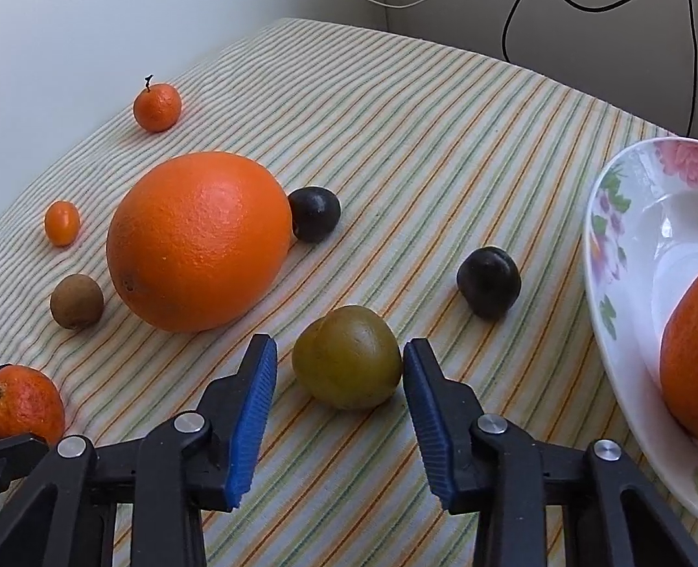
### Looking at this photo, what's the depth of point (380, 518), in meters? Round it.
about 0.11 m

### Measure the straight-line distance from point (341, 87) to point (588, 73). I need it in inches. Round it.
about 12 in

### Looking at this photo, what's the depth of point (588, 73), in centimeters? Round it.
about 34 cm

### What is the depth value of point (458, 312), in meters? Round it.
about 0.15 m

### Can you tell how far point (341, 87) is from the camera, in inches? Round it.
about 9 in

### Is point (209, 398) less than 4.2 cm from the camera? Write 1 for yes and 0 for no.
0

